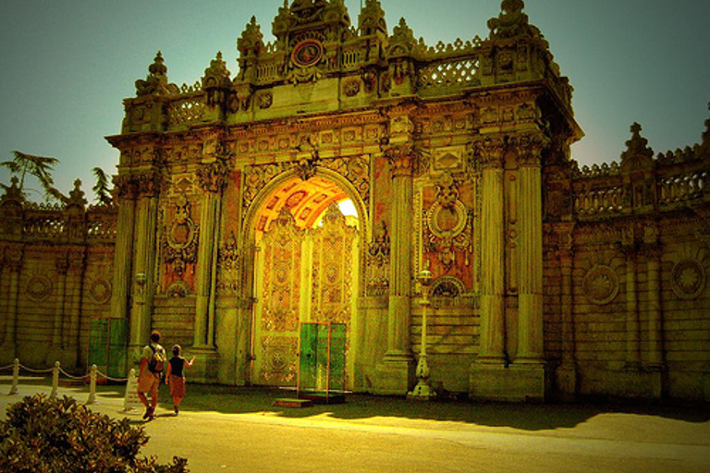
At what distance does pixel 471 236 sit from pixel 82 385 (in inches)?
469

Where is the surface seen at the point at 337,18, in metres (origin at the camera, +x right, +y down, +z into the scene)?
(-0.54, -6.94, 22.61)

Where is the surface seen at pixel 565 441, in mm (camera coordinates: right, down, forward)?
(3270, 3184, 11070)

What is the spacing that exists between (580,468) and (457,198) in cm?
1230

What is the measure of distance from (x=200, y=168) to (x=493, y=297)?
10859 millimetres

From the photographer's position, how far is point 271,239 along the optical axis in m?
23.3

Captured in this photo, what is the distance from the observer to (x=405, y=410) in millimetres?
15609

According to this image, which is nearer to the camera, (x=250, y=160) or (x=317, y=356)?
(x=317, y=356)

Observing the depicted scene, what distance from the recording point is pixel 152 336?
48.1ft

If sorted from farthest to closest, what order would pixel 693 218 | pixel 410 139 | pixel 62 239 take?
pixel 62 239
pixel 410 139
pixel 693 218

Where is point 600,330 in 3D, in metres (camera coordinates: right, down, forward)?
(6.51, 2.49, 18.89)

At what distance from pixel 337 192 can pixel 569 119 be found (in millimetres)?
7822

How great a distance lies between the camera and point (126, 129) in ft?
83.1

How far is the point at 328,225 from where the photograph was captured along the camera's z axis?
2261 centimetres

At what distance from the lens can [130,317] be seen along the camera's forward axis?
23969 mm

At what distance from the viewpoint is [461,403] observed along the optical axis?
17703 mm

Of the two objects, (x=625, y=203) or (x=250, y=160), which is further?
(x=250, y=160)

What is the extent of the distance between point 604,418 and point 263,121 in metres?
13.9

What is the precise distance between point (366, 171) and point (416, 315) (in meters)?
4.66

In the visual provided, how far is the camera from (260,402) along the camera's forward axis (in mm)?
17219

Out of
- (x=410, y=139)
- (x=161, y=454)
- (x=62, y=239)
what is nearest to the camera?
(x=161, y=454)

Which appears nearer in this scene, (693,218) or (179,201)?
(693,218)

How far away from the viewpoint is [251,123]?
23125 millimetres
